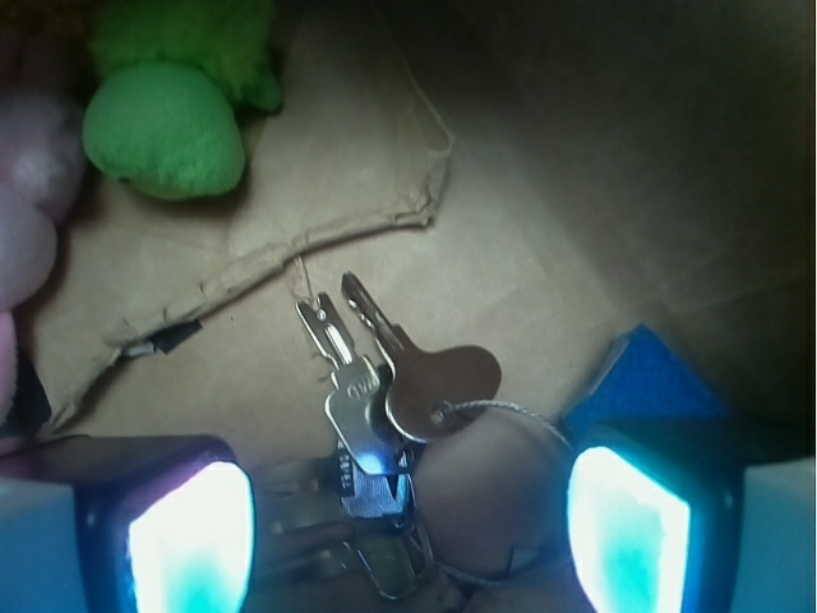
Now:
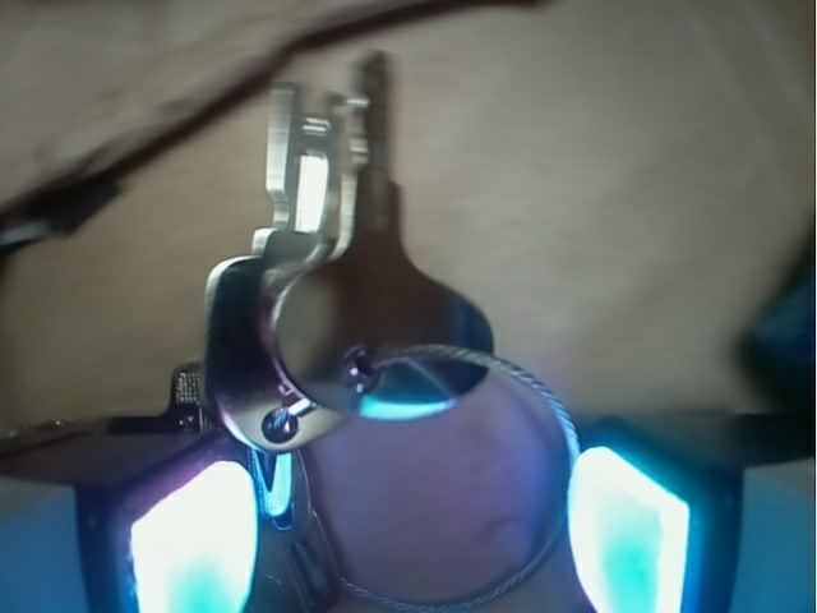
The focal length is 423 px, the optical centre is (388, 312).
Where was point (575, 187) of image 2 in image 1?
[441, 325]
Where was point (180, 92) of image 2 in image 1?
[235, 283]
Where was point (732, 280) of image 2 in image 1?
[540, 373]
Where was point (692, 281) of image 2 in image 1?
[514, 375]
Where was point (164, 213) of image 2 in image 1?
[221, 341]
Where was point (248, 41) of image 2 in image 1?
[269, 257]
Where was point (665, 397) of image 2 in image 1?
[505, 444]
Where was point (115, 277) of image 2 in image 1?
[192, 375]
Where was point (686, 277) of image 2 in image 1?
[510, 373]
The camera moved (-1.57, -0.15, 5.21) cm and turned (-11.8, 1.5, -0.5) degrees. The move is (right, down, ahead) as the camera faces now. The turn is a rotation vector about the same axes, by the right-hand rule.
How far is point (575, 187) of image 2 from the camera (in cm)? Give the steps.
In image 1: (441, 325)
Lens distortion: small
With the camera's turn undone = (441, 325) rotated by (11.8, -1.5, 0.5) degrees = (431, 238)
Parallax in x = 431 − 575 = -144 px
Pixels from centre = 431 − 388 = 43 px
Depth = (focal length × move right − pixels from centre × move ahead) / parallax = (423 × (-1.57) − 43 × 5.21) / (-144) = (-664.11 − 224.03) / (-144) = -888.14 / (-144) = 6.2 cm
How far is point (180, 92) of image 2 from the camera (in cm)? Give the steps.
In image 1: (235, 283)
Lens distortion: too large to triangulate
Depth by eye ≈ 5.3 cm
